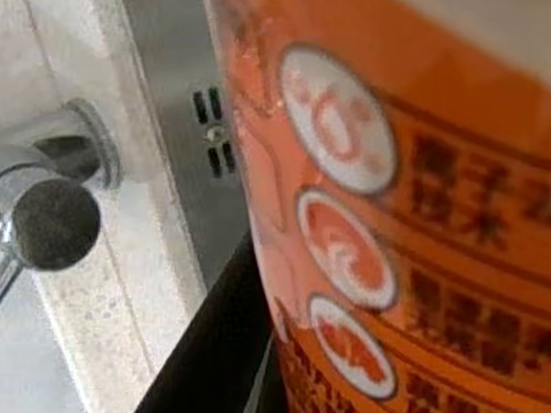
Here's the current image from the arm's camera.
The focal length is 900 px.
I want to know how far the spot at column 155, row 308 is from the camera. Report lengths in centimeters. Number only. 55.6
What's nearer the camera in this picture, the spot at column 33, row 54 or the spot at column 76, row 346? spot at column 33, row 54
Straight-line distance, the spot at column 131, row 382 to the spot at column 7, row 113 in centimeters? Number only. 20.6
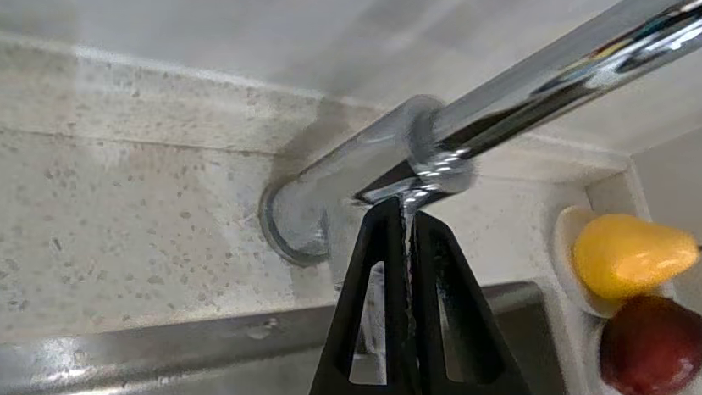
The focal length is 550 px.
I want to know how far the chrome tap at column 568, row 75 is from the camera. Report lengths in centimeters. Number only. 19.9
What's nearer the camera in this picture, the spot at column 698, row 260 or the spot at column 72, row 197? spot at column 72, row 197
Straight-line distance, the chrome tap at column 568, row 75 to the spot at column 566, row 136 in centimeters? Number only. 26.4
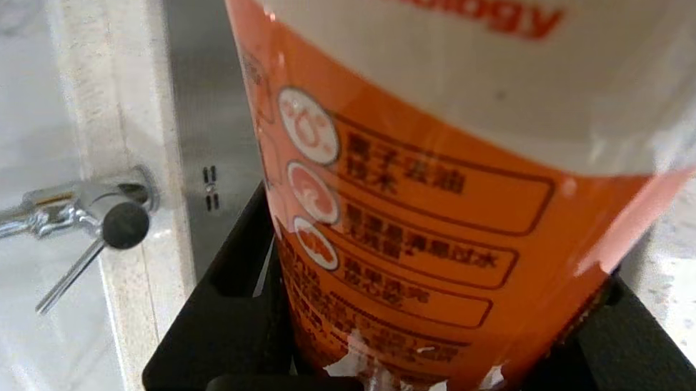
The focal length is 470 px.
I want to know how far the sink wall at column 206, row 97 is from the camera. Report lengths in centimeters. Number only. 42.7
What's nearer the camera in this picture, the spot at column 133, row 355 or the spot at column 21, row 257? spot at column 21, row 257
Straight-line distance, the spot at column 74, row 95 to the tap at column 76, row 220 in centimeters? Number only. 13.1
